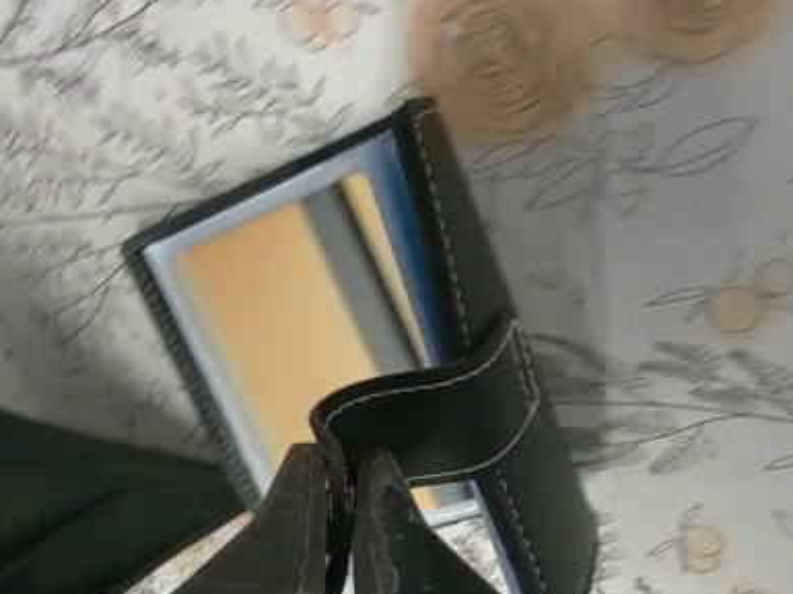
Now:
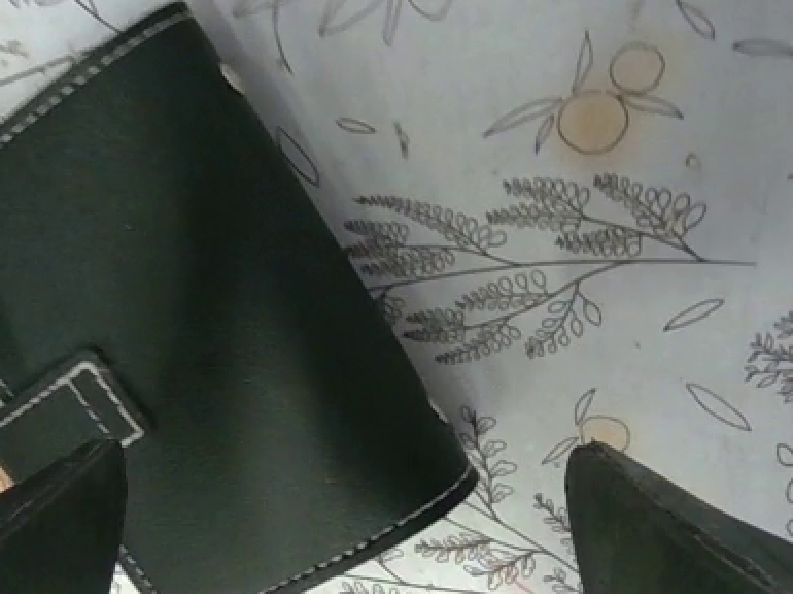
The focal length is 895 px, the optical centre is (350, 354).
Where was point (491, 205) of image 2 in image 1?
[642, 356]
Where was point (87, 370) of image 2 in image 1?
hidden
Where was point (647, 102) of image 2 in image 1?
[780, 302]
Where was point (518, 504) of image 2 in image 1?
[621, 583]
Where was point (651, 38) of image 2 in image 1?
[791, 258]
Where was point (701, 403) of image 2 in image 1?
[785, 527]
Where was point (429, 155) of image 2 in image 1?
[599, 312]
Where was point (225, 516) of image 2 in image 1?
hidden
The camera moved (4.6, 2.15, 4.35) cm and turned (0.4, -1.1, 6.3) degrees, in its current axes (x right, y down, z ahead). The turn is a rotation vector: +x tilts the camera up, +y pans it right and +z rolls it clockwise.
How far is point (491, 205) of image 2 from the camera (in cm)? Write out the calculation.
Same point in image 1: (642, 356)
Lens distortion: small
With the camera's turn undone = (642, 356) rotated by (-0.4, 1.1, -6.3) degrees = (660, 329)
Disparity in x = 660 − 491 = 169 px
Pixels from centre = 660 − 350 = 310 px
Depth = (focal length × move right − pixels from centre × move ahead) / disparity = (895 × 4.6 − 310 × 4.35) / 169 = (4117 − 1348.5) / 169 = 2768.5 / 169 = 16.4 cm
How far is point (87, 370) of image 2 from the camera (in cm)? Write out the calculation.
Same point in image 1: hidden, so can't triangulate
Estimated depth ≈ 16.9 cm
